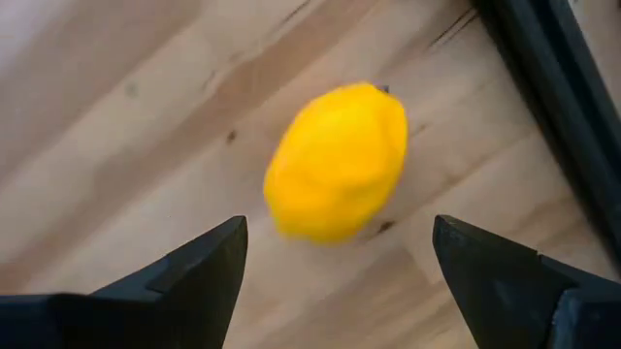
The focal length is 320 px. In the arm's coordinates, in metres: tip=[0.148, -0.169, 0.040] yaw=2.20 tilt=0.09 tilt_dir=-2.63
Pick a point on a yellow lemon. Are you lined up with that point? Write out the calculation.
Yellow lemon: pixel (337, 161)
Spot straight below the gripper: (343, 216)
Offset right in the image ≈ -0.003 m
Offset up in the image ≈ 0.022 m
Image right, in the arm's axes = (cos(yaw), sin(yaw)) = (cos(2.20), sin(2.20)) = (-0.589, 0.808)
Image up, in the arm's axes = (-sin(yaw), cos(yaw)) = (-0.808, -0.589)
Move = offset right × image right + offset up × image up = -0.003 × (-0.589, 0.808) + 0.022 × (-0.808, -0.589) = (-0.016, -0.015) m
Goal = tip + move = (0.148, -0.169) + (-0.016, -0.015) = (0.132, -0.184) m
Distance to move = √((-0.016)² + (-0.015)²) = 0.022 m
Lined up (within 0.02 m)? 0.022 ≥ 0.02, so no
